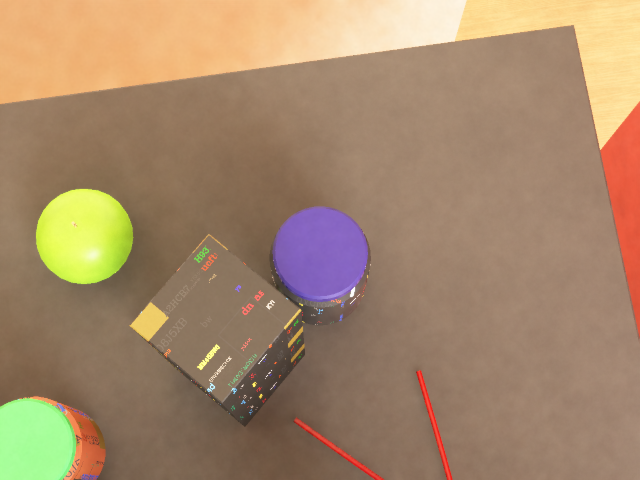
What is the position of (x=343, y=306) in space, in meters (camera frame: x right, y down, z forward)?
(0.018, 0.051, 0.887)

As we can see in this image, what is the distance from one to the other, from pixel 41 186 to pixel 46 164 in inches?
0.78

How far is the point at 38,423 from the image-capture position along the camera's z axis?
2.694 feet

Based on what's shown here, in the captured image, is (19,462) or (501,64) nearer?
(19,462)

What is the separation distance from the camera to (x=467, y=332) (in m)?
0.957

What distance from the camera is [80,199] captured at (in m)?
0.915

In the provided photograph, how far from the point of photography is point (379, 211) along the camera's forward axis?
3.216ft

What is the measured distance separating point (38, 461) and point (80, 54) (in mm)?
842

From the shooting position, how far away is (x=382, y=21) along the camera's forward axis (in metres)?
1.584

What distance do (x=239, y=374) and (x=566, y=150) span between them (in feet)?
1.356

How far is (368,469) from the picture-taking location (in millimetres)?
929

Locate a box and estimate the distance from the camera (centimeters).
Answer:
[224,329], 72.4 centimeters

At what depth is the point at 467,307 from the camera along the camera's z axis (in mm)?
962

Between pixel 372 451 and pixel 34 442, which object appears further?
pixel 372 451

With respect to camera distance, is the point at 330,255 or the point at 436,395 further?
the point at 436,395

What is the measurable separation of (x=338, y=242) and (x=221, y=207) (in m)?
0.162

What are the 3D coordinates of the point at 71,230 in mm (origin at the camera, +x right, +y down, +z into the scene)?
(-195, -7, 903)

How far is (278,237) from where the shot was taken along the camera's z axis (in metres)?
0.856
